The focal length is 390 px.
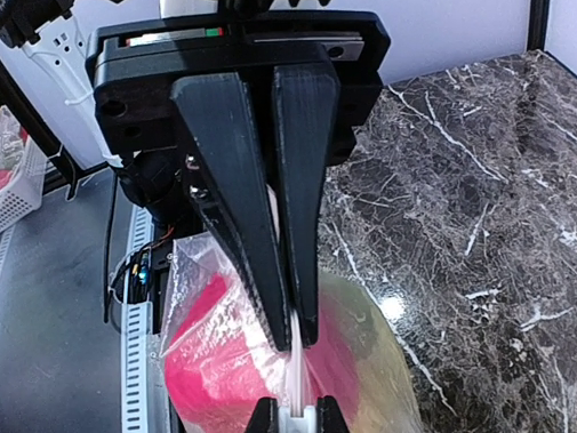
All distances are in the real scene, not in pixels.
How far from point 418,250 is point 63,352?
507mm

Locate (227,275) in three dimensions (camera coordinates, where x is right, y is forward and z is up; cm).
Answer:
(-2.2, 14.0, -2.1)

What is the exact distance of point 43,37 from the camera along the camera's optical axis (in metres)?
0.335

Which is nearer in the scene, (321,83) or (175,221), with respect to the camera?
(321,83)

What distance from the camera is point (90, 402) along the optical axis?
423 millimetres

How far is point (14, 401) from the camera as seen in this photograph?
1.467 ft

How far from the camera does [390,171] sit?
534 millimetres

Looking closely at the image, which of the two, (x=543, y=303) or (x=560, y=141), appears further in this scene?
(x=560, y=141)

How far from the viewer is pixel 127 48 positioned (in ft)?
0.331

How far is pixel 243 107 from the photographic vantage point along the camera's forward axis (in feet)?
0.335

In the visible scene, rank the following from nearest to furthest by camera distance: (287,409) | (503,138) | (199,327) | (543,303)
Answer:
1. (287,409)
2. (199,327)
3. (543,303)
4. (503,138)

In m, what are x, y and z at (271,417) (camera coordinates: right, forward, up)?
(-0.004, 0.081, -0.046)

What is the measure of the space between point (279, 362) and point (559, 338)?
37.6 centimetres

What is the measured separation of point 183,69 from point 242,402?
4.03 inches

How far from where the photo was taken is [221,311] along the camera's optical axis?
134mm

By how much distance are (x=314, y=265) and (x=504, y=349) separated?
348mm

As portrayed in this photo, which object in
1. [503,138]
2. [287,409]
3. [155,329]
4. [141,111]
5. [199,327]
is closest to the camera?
[287,409]

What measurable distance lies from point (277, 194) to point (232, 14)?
0.197 ft

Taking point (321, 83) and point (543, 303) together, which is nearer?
point (321, 83)

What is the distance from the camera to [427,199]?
0.489 m

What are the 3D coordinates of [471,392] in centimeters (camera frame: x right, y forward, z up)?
(18.1, 33.3, -17.5)

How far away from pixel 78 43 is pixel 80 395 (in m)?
0.437

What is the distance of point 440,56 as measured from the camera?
2.200 feet
